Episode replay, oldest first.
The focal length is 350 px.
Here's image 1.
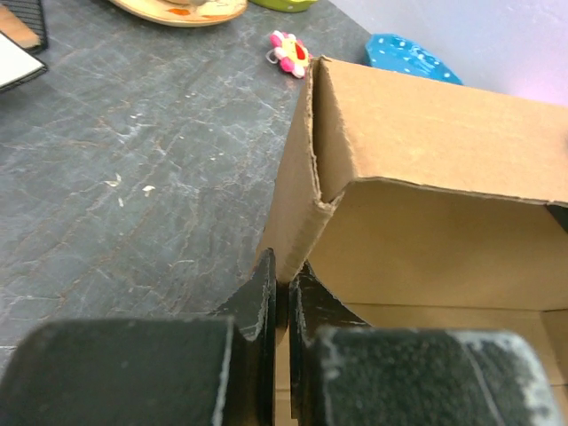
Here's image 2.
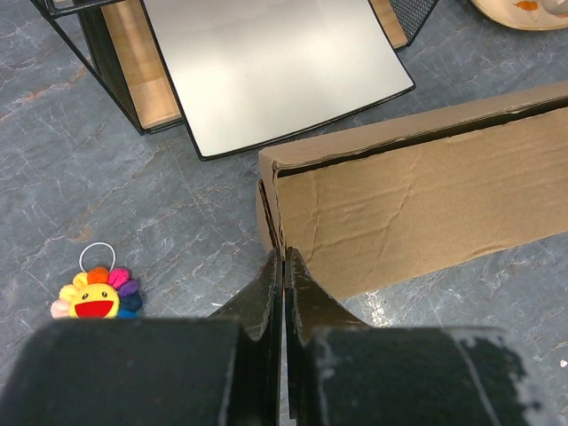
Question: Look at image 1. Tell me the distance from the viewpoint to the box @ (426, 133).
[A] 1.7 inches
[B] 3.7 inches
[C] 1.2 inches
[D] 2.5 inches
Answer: [B] 3.7 inches

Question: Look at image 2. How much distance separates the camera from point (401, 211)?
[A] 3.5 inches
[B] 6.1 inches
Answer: [B] 6.1 inches

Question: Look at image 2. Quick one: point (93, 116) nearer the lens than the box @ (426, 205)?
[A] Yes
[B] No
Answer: [B] No

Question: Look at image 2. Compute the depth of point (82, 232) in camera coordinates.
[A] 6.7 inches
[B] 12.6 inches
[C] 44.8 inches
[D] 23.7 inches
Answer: [B] 12.6 inches

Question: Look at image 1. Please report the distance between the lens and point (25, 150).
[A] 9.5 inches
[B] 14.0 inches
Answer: [A] 9.5 inches

